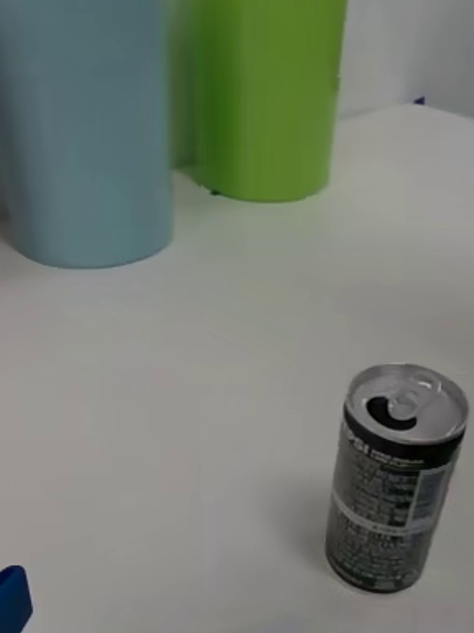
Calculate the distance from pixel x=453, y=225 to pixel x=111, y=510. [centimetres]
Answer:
Approx. 48.8 cm
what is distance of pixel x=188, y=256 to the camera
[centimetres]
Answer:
Approx. 61.4 cm
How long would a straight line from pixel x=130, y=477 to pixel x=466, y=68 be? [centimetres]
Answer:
Approx. 107.0 cm
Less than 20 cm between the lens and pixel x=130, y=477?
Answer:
No
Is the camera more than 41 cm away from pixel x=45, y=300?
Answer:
Yes
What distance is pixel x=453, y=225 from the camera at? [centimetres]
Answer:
Approx. 68.0 cm
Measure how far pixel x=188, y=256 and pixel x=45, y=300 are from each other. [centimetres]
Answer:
Approx. 13.8 cm
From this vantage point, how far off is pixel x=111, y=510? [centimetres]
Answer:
Approx. 34.8 cm
